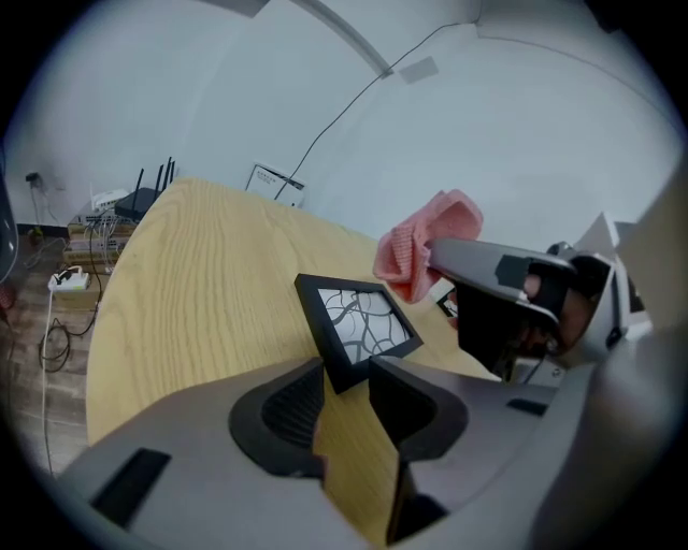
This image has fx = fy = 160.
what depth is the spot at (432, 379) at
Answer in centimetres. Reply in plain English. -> 6.3 cm from the camera.
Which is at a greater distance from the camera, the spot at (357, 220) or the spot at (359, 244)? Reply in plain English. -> Probably the spot at (357, 220).
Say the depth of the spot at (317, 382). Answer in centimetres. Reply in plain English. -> Around 8.4 cm.
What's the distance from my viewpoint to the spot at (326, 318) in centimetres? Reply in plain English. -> That's 13.9 cm.
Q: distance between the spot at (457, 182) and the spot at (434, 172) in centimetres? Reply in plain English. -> About 9.2 cm apart.
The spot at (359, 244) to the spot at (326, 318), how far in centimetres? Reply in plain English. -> Looks like 28.7 cm.
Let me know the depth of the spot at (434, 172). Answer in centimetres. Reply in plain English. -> I'd estimate 47.3 cm.
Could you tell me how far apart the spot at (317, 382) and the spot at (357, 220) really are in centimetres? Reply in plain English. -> I get 69.1 cm.
